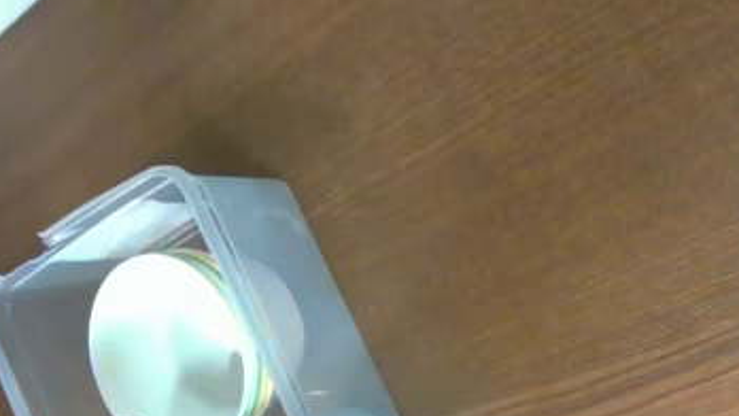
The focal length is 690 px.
Input: How far does the camera sit from the point at (691, 308)?
Output: It's roughly 33.2 centimetres from the lens.
Input: The point at (648, 238) — depth?
Output: 34.0 centimetres from the camera.
Input: How much deeper does the point at (117, 211) sit in the image than the point at (661, 9)?
Output: Roughly 7.6 centimetres.
Input: Which is closer to the camera if you compare the point at (453, 389) and the point at (37, 217)?
Output: The point at (453, 389) is nearer the lens.
Input: How far from the camera would you say the point at (674, 54) is?
Output: That's 32.6 centimetres.
Input: what is distance between the point at (37, 217) and the point at (117, 211)
Output: Estimated: 20.4 centimetres.
Input: Between the point at (648, 238) and the point at (661, 9), how far is it?
Output: Just about 11.7 centimetres.
